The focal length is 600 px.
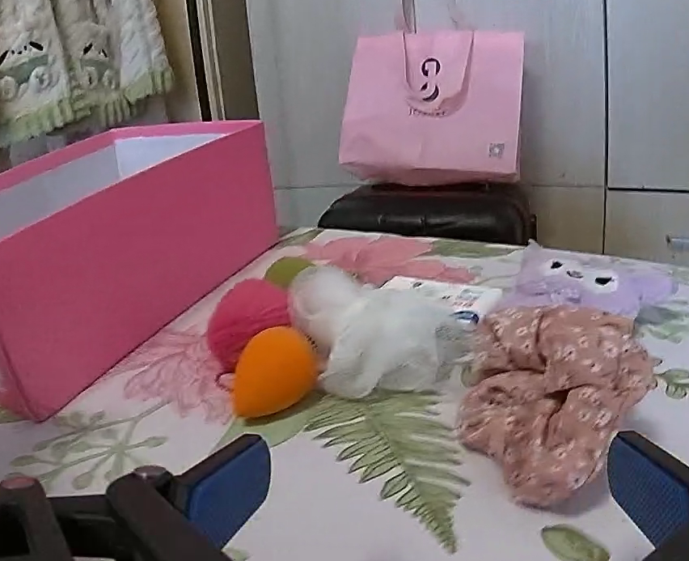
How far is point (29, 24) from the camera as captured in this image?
1015mm

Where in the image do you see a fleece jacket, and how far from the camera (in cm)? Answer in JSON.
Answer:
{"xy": [48, 0], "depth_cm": 105.1}

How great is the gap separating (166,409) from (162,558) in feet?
0.882

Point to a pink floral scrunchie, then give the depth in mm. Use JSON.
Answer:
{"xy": [550, 397], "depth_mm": 235}

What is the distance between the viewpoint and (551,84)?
1013 mm

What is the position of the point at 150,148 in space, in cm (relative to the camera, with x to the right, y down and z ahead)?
(-19.5, -13.0, 56.6)

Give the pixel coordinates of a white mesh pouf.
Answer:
[380,344]

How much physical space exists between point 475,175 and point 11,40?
0.941m

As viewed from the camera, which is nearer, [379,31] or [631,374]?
[631,374]

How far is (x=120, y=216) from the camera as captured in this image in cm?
36.5

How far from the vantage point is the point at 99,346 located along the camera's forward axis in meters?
0.360

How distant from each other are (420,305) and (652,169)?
0.904 m

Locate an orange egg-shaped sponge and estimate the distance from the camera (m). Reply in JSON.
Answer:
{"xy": [272, 368], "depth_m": 0.300}

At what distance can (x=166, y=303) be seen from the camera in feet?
1.359

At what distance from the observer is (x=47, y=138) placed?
121.5 cm

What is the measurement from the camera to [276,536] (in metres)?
0.229

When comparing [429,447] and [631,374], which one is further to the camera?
[429,447]

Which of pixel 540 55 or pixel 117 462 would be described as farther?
pixel 540 55

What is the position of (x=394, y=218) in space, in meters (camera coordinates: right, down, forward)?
(0.082, -0.103, 0.997)

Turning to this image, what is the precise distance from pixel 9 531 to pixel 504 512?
195 mm

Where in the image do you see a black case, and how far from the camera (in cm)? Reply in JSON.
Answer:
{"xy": [429, 214], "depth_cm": 97.7}

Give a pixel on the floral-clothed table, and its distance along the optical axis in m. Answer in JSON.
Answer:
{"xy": [396, 510], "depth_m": 0.234}

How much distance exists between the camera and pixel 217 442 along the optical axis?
0.291m
